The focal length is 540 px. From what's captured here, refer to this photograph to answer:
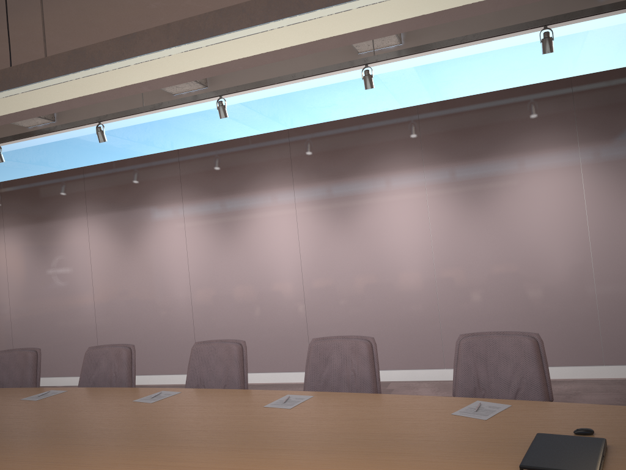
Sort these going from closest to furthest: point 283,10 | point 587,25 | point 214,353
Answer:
point 283,10 < point 214,353 < point 587,25

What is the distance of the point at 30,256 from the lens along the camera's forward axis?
311 inches

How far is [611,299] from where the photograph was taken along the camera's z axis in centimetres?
537

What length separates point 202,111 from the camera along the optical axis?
24.0 feet

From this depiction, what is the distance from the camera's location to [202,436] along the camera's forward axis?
2.41 meters

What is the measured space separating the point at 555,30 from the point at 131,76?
504cm

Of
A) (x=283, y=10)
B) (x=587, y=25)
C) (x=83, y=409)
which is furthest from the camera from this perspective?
(x=587, y=25)

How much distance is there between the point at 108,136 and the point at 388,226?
14.4 ft

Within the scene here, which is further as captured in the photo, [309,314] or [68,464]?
[309,314]

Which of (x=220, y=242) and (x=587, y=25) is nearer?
(x=587, y=25)

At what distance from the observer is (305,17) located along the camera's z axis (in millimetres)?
2079

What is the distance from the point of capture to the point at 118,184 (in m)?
7.38

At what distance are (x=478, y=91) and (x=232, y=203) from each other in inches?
126

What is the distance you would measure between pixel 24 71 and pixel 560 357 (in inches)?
208

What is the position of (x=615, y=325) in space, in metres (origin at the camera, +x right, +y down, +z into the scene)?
(2.99, 0.90, 5.36)

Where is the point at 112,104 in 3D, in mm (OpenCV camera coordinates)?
(-2738, -1785, 7414)

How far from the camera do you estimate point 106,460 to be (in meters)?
2.22

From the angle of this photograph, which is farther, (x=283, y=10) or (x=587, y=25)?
(x=587, y=25)

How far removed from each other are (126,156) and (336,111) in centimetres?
315

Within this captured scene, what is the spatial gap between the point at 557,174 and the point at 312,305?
3.03m

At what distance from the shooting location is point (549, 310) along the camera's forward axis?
18.2 ft

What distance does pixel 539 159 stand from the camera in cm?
559

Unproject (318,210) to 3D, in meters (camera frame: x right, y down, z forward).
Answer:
(0.06, -0.29, 6.41)
